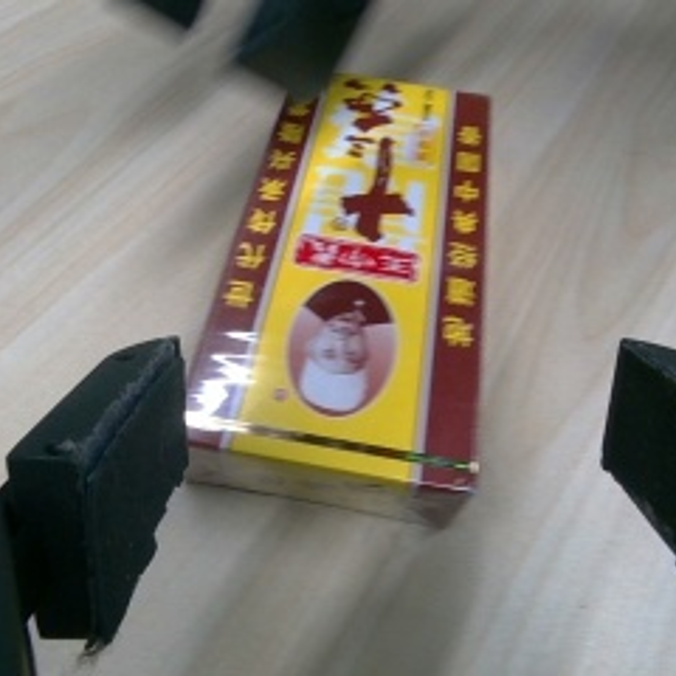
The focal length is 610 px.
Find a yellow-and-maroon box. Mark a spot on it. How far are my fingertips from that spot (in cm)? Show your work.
Where the fingertips would meet: at (396, 378), depth ~ 11.4 cm
Yellow-and-maroon box: at (336, 367), depth ~ 12.8 cm
Ahead = object depth - fingertip depth = 12.8 - 11.4 = 1.4 cm
Right of the fingertips ~ -1.1 cm
Down from the fingertips ~ -0.1 cm
Distance = sqrt(ahead**2 + right**2 + down**2) = sqrt(1.4**2 + (-1.1)**2 + (-0.1)**2) = 1.8 cm
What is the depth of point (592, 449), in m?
0.15
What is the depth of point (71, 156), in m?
0.19
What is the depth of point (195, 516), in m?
0.13
